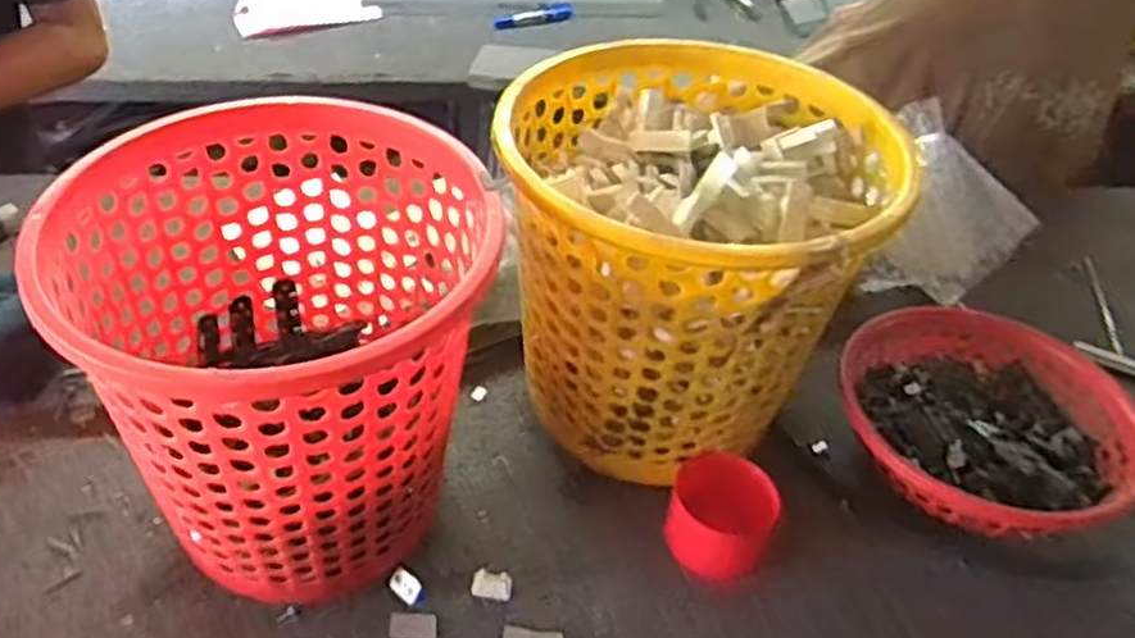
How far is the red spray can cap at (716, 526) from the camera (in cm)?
59.3
